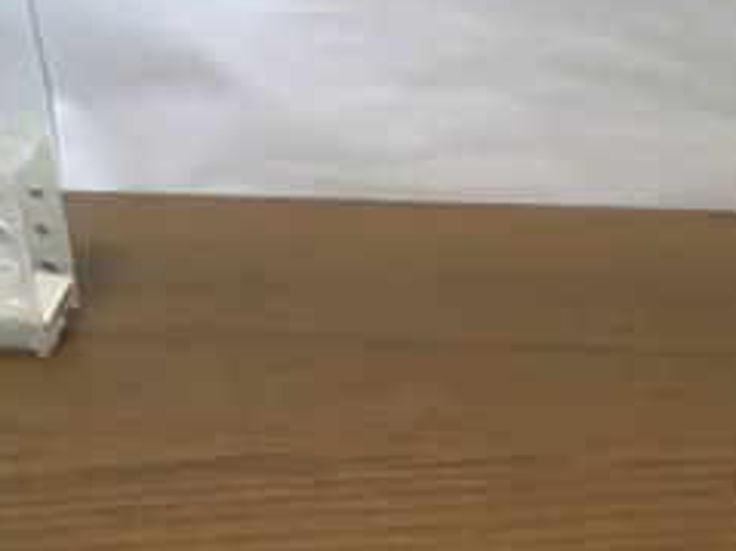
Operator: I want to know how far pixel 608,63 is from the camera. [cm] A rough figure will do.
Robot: around 59 centimetres
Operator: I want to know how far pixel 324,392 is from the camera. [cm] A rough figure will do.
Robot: around 45 centimetres
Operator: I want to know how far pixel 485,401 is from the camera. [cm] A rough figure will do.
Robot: around 44 centimetres
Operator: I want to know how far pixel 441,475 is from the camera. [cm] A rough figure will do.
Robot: around 39 centimetres
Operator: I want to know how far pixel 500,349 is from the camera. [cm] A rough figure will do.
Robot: around 48 centimetres
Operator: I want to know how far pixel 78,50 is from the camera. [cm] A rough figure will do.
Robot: around 61 centimetres
